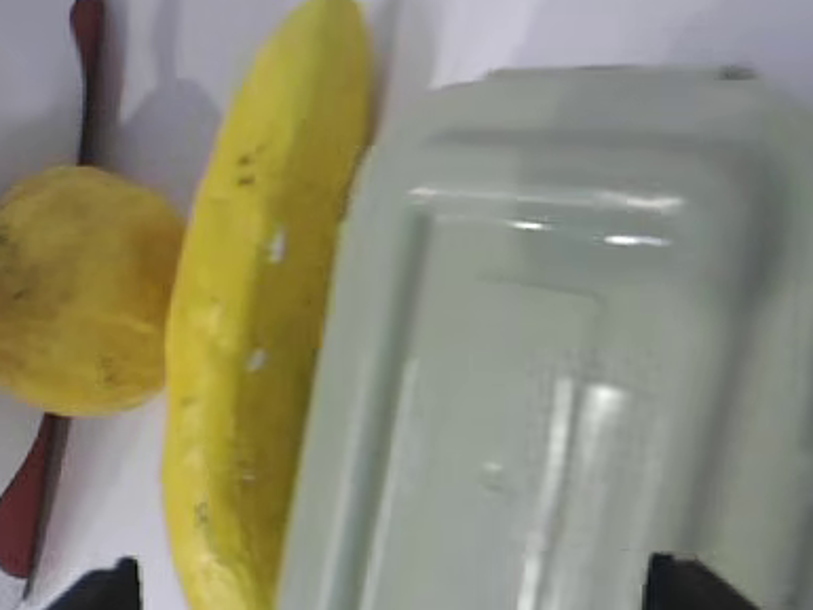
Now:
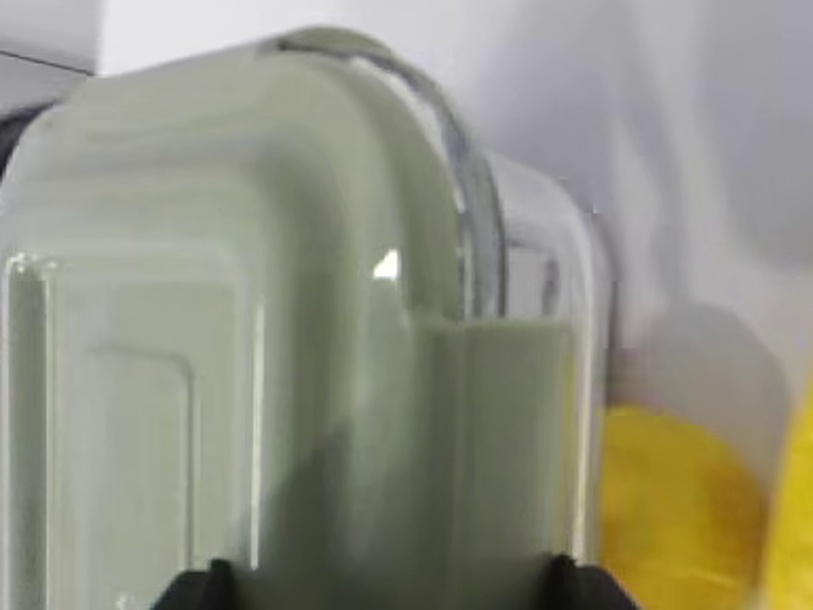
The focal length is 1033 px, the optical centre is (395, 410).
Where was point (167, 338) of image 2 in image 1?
out of view
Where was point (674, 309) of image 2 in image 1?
[162, 85]
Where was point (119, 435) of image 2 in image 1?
out of view
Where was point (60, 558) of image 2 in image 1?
out of view
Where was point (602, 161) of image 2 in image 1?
out of view
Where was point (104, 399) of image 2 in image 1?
out of view
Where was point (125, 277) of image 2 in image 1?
out of view
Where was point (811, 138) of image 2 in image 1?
out of view
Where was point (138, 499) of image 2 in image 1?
out of view
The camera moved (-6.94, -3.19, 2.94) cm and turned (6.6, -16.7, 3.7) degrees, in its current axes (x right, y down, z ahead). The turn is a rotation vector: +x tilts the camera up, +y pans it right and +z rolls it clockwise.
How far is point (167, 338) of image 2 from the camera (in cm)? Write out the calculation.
In image 1: out of view, so can't triangulate
Depth by eye ≈ 11.9 cm
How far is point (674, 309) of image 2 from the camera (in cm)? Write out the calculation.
In image 1: (162, 85)
Lens distortion: small
Without the rotation = (162, 85) rotated by (-6.6, 16.7, -3.7) degrees = (454, 224)
Disparity in x = 454 − 674 = -220 px
Pixels from centre = 454 − 395 = 59 px
Depth = (focal length × move right − pixels from centre × move ahead) / disparity = (1033 × (-6.94) − 59 × 2.94) / (-220) = (-7169.02 − 173.46) / (-220) = -7342.48 / (-220) = 33.4 cm
